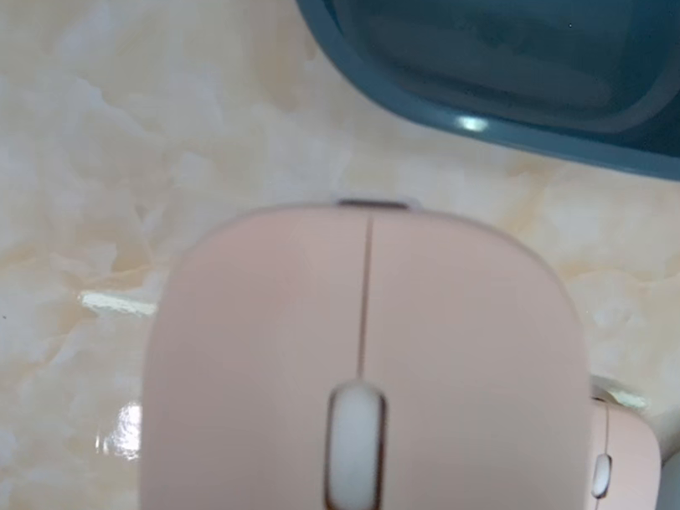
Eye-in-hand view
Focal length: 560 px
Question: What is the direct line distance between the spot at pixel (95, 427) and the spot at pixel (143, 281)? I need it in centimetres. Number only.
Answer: 5.8

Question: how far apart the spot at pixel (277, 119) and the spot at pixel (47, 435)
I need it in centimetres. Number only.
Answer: 14.5

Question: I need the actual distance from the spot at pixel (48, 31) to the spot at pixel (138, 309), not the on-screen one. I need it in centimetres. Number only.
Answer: 9.6

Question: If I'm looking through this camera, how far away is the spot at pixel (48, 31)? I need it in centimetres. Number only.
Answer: 20.1

